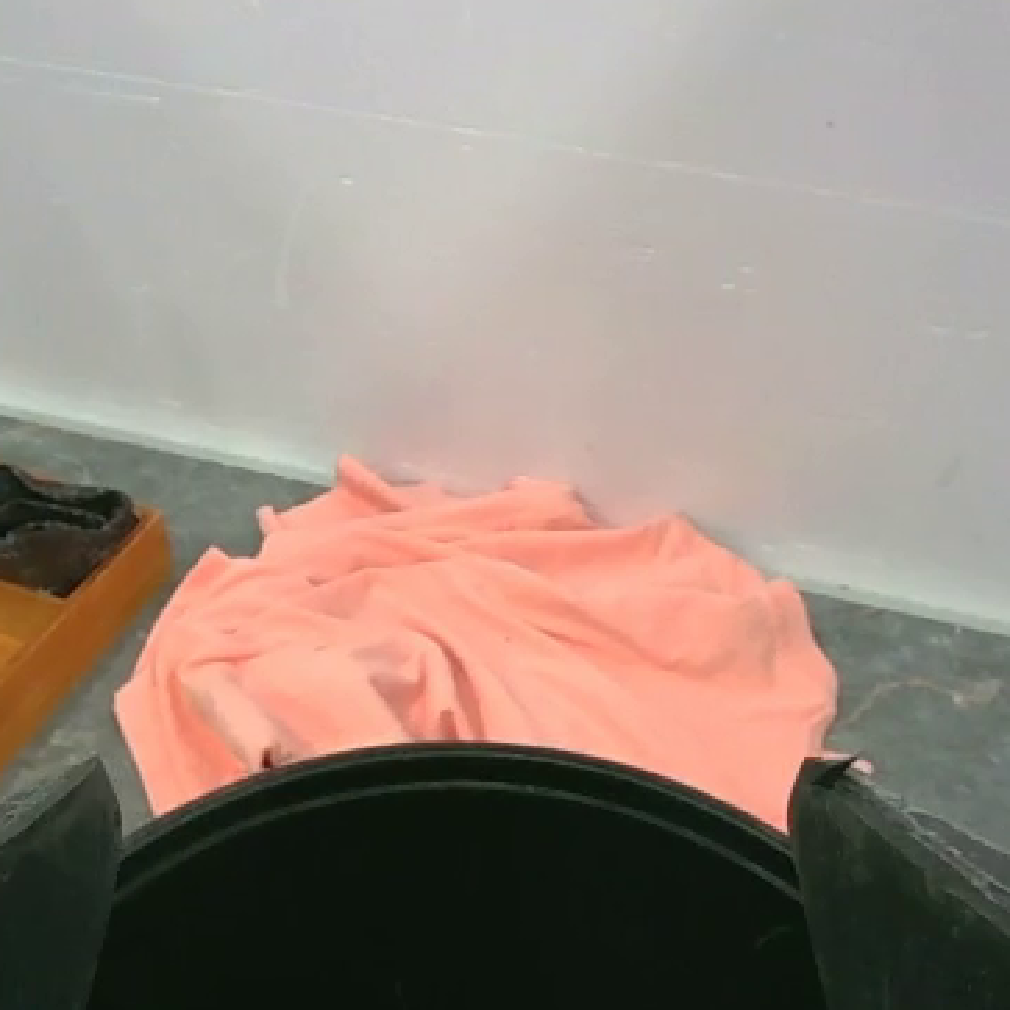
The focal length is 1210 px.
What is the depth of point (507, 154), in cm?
64.4
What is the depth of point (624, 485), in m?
0.766
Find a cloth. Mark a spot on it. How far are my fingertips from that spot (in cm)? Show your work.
Where the fingertips would meet: pixel (451, 788), depth ≈ 15.0 cm
Cloth: pixel (432, 619), depth ≈ 68.5 cm
Ahead = object depth - fingertip depth = 68.5 - 15.0 = 53.5 cm
Right of the fingertips ≈ -1.6 cm
Down from the fingertips ≈ -3.6 cm
Distance = sqrt(ahead^2 + right^2 + down^2) = sqrt(53.5^2 + (-1.6)^2 + (-3.6)^2) = 53.6 cm
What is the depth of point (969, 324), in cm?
63.4
